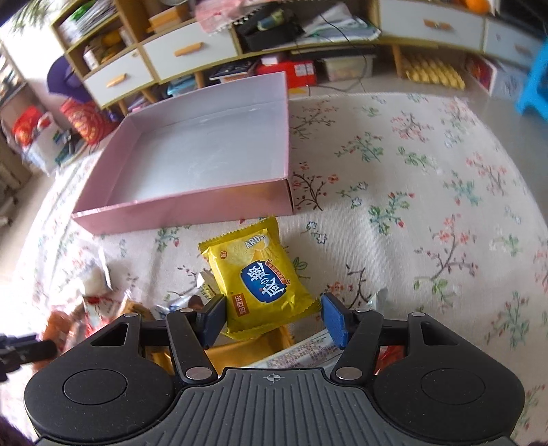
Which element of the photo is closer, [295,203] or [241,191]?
[241,191]

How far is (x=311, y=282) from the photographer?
187 mm

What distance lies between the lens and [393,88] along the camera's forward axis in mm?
809

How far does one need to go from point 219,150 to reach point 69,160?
5.307 ft

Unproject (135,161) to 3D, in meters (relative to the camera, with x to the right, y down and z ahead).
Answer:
(-0.200, -0.108, 0.318)

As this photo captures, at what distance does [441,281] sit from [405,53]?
1154 millimetres

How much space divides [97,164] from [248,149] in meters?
0.203

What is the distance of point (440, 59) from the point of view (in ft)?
2.743

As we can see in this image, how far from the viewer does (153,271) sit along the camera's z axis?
21.9 cm

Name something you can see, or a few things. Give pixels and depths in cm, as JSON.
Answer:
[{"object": "yellow snack packet", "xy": [260, 274], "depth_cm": 14.7}, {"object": "open pink box", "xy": [185, 209], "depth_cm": 21.1}]

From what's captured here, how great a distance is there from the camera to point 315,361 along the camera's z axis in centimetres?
12.4

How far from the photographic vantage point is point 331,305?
111 mm

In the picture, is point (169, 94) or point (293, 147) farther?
point (169, 94)

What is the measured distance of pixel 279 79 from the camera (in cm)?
28.5

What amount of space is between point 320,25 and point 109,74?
926 mm

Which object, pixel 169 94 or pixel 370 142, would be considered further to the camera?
pixel 169 94

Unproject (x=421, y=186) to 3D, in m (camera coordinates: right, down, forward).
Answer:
(0.135, -0.046, 0.206)

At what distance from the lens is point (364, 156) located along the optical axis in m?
0.237
